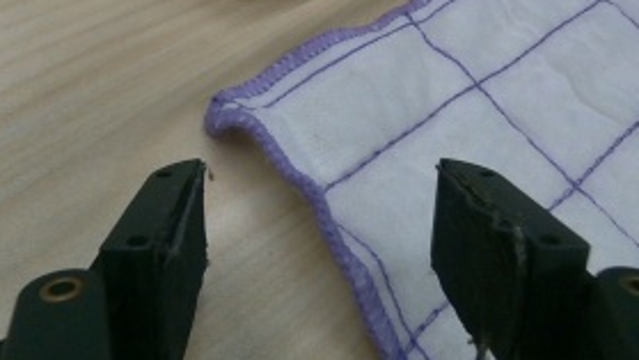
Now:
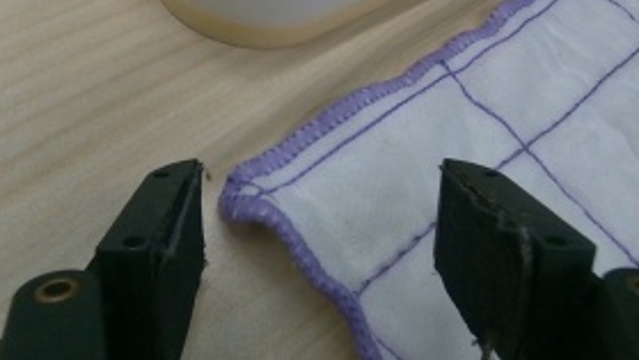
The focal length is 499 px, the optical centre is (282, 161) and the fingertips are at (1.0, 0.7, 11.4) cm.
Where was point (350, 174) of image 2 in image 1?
[319, 97]
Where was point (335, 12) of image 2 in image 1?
out of view
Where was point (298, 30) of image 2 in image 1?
out of view
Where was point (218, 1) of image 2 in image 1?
out of view
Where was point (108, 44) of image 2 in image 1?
out of view
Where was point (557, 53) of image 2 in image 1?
[511, 10]
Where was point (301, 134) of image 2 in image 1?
[277, 66]
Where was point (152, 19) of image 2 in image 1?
out of view
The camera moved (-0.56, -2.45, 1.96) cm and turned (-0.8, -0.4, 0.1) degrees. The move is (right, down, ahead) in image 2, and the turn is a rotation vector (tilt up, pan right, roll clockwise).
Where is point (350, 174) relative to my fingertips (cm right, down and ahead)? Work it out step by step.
Match in image 1: (319, 97)
Lens distortion: small
With the camera's turn undone = (319, 97) rotated by (0.8, 0.4, -0.1) degrees = (322, 90)
Disparity in y = 90 - 174 = -84 px
Pixels from centre = 90 - 161 = -71 px
Depth = (focal length * move down - pixels from centre * move ahead) / disparity = (499 * (-2.45) - (-71) * 1.96) / (-84) = (-1222.55 - (-139.16)) / (-84) = -1083.39 / (-84) = 12.9 cm
Right of the camera = (x - centre x) * depth / focal length = (350 - 282) * 12.9 / 499 = 1.8 cm
Down from the camera = (y - centre y) * depth / focal length = (174 - 161) * 12.9 / 499 = 0.3 cm
From the fingertips = (right, down, depth) - fingertips = (1.8, 0.3, 12.9) - (1.0, 0.7, 11.4) = (0.8, -0.4, 1.5) cm
Between the fingers? no
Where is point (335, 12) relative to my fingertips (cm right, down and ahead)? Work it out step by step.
Match in image 1: out of view, so can't triangulate
Depth: about 15.3 cm
Right of the camera = (x - centre x) * depth / focal length = (335 - 282) * 15.3 / 499 = 1.6 cm
Down from the camera = (y - centre y) * depth / focal length = (12 - 161) * 15.3 / 499 = -4.6 cm
From the fingertips = (right, down, depth) - fingertips = (1.6, -4.6, 15.3) - (1.0, 0.7, 11.4) = (0.6, -5.3, 3.9) cm
Between the fingers? no
